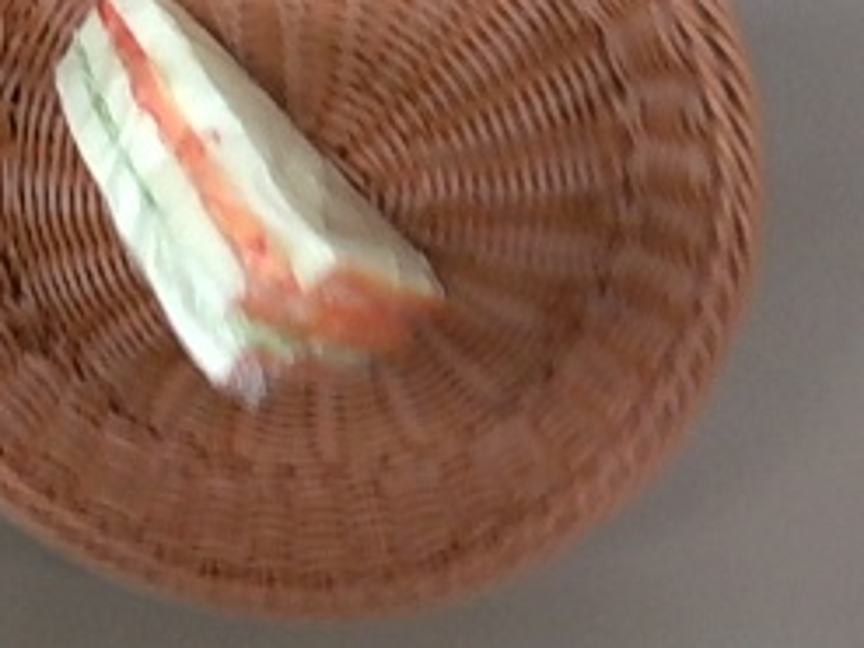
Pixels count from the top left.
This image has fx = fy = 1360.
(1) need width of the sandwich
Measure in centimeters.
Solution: 6.4 centimeters
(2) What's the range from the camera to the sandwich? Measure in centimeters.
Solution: 37.1 centimeters
